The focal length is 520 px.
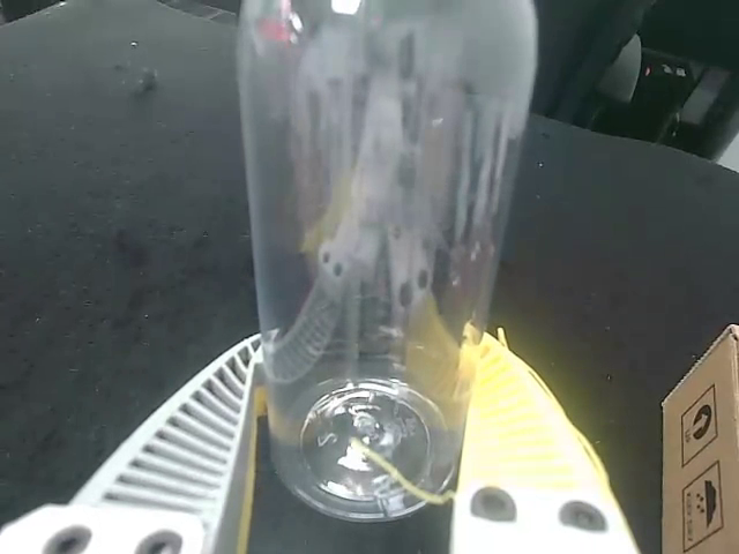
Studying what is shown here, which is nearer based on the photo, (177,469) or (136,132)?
(177,469)

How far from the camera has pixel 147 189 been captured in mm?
331

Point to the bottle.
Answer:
(387, 230)

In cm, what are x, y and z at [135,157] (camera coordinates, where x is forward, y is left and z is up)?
(35.7, 15.0, 7.6)

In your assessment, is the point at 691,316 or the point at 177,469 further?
the point at 691,316

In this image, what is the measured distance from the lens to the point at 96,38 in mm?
497

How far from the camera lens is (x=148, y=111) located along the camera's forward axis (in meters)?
0.40

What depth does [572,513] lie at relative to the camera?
78mm

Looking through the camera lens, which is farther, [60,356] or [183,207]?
[183,207]

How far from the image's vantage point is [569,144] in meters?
0.41

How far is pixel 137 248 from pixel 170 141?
117mm

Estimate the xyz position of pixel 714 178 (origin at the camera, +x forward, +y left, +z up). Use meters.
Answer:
(0.386, -0.262, 0.067)

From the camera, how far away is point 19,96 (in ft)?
1.34

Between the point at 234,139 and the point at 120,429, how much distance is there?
23.6 cm

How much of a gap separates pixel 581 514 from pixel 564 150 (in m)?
0.37

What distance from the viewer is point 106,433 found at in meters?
0.21

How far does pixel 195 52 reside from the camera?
1.610 ft

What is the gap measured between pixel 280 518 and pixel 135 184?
0.23 metres
